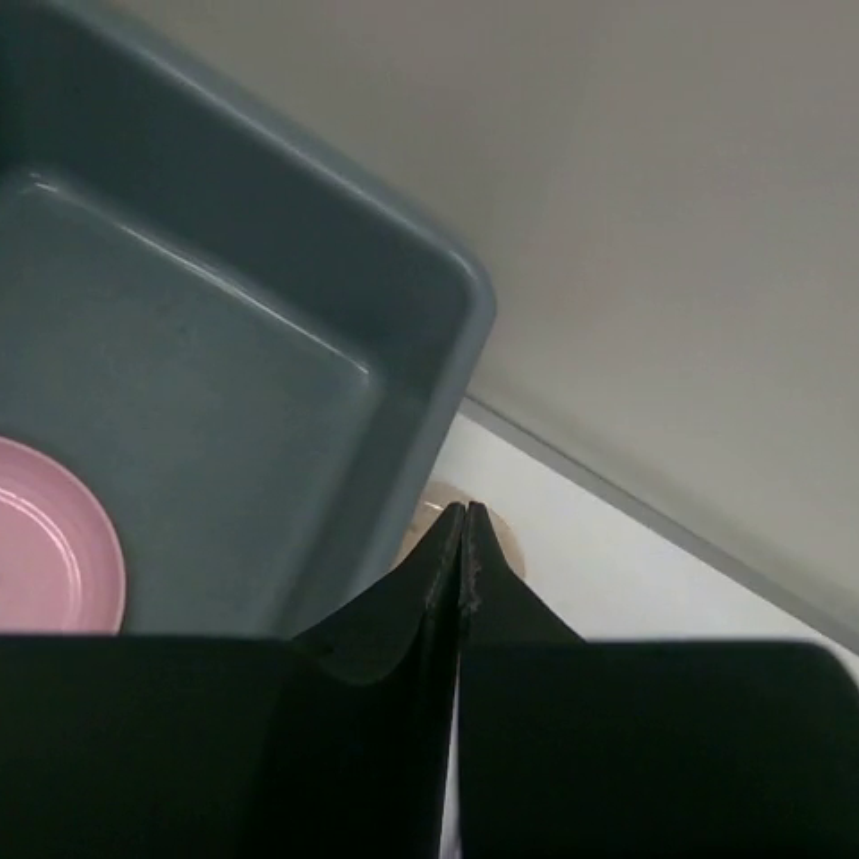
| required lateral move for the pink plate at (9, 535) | left |
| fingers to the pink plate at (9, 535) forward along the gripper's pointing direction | 5.2 inches |
